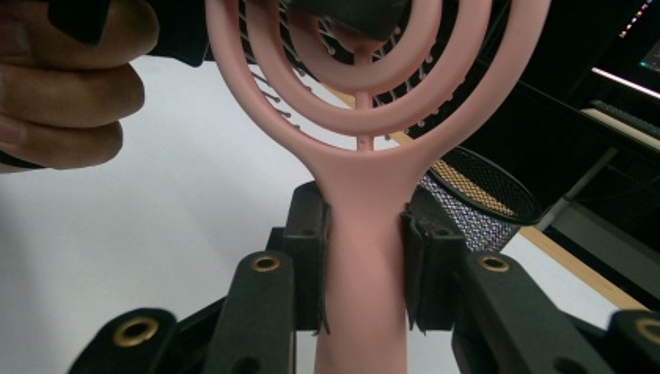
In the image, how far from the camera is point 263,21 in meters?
0.074

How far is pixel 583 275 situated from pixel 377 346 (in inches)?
18.06

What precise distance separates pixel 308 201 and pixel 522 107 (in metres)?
1.770

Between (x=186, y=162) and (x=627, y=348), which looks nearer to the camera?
(x=627, y=348)

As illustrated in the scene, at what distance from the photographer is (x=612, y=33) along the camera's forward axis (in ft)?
3.984

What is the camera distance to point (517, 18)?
0.209ft

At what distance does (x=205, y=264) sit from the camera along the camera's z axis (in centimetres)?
21.4

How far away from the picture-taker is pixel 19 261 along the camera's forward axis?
176mm

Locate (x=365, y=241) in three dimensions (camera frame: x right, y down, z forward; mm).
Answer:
(8, 12, 75)

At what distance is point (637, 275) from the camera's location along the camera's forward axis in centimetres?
135.1

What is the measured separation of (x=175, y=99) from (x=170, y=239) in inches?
8.10

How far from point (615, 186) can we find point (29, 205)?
69.76 inches

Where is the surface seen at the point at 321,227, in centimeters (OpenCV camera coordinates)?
(-0.2, 0.8, 6.8)

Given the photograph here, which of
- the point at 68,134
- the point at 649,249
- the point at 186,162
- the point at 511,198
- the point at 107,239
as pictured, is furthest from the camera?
the point at 649,249

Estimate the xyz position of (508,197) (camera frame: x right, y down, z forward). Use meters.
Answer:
(0.124, 0.007, 0.237)

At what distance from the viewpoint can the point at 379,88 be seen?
0.074m

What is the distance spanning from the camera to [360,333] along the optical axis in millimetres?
74

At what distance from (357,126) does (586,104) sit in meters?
1.541

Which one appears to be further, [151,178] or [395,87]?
[151,178]

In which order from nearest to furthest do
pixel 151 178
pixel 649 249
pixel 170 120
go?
1. pixel 151 178
2. pixel 170 120
3. pixel 649 249

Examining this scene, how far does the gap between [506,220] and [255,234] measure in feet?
0.544

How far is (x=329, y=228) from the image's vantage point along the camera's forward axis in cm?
7.3
